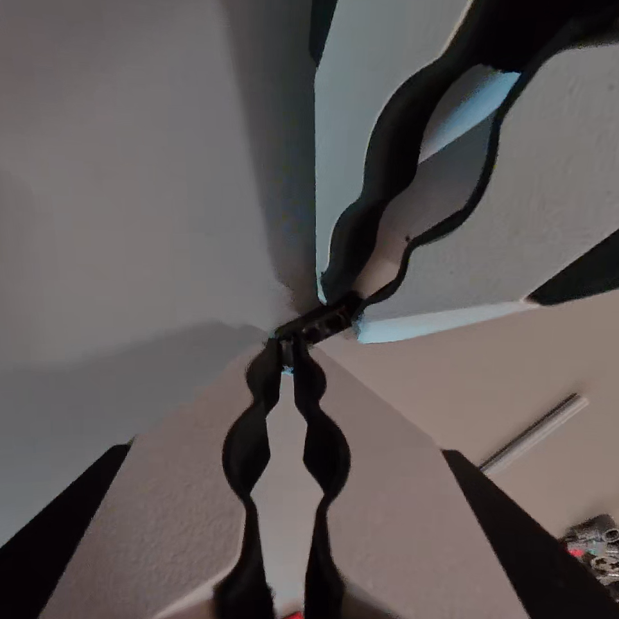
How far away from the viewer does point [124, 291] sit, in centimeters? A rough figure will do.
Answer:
Approx. 16 centimeters
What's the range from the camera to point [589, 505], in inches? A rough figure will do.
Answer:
Approx. 8 inches
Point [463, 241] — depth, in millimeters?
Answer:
Approx. 101 millimeters
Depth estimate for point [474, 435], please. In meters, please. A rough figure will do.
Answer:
Approx. 0.19 meters
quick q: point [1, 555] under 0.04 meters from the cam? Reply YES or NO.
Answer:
NO
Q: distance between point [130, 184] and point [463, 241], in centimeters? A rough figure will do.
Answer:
Approx. 9 centimeters
